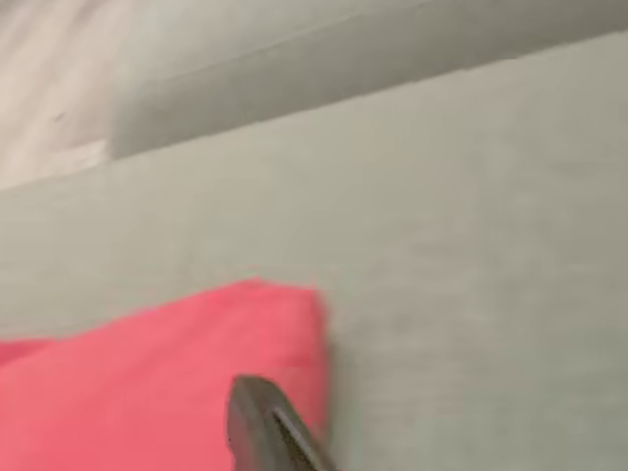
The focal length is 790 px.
### Can you tell how far pixel x=252, y=300 is from the camera?
A: 24.0 cm B: 15.9 cm
A

### distance camera pixel x=61, y=90
A: 73.7 cm B: 163.5 cm C: 109.8 cm D: 49.5 cm
B

### Which of pixel x=358, y=197 and pixel x=599, y=369 is at the front, depth-wise?
A: pixel x=599, y=369 B: pixel x=358, y=197
A

### Which has the lower depth value, pixel x=20, y=237 or pixel x=80, y=101?
A: pixel x=80, y=101 B: pixel x=20, y=237
B

### Let me know the depth of pixel x=436, y=146.
A: 67.1 cm B: 47.6 cm C: 33.8 cm
C

